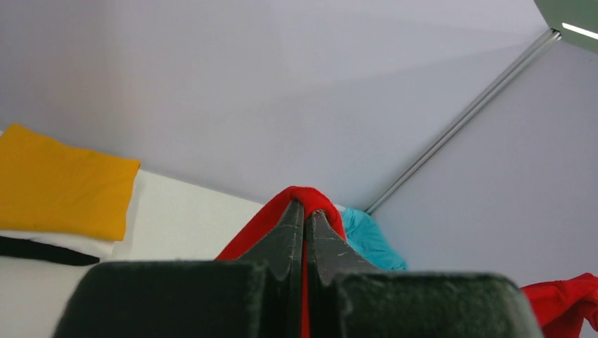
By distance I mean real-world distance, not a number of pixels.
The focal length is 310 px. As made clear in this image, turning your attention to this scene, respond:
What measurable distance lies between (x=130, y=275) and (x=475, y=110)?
3.822 feet

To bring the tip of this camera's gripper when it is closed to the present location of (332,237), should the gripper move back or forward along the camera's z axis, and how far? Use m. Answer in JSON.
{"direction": "back", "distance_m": 0.052}

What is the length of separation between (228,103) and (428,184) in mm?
744

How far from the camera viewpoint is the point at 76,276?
538 mm

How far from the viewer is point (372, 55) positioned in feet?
2.611

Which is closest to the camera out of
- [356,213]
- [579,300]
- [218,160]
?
[579,300]

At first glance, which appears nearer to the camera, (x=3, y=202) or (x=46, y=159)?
(x=3, y=202)

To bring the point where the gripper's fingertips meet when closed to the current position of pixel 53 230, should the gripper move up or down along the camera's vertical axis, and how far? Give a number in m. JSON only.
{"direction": "down", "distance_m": 0.085}

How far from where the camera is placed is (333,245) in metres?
0.090

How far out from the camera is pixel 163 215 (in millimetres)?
750

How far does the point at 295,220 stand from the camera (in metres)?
0.113

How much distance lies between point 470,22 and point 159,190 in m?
0.945

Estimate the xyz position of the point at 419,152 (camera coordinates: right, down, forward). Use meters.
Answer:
(0.420, -0.060, 1.103)

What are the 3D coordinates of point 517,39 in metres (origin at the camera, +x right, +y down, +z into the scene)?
(0.631, -0.384, 0.888)

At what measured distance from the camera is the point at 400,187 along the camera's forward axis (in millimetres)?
1171

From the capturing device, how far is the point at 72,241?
525mm

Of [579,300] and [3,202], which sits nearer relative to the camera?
[579,300]

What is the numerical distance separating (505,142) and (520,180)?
0.129 metres

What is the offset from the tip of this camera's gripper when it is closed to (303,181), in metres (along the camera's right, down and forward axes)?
(-0.002, 0.022, 0.882)

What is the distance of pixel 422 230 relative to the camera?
1.058 metres

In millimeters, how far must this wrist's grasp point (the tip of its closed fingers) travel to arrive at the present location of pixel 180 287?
118

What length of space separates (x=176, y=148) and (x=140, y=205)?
175mm

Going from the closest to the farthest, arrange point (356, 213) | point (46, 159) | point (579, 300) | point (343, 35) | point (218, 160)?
point (579, 300) < point (46, 159) < point (343, 35) < point (218, 160) < point (356, 213)

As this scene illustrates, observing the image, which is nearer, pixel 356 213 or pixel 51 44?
pixel 51 44

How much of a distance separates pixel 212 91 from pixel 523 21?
0.882 m

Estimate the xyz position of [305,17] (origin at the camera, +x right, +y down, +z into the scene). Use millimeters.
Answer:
(4, -344, 686)

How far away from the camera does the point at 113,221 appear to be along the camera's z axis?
57.2 centimetres
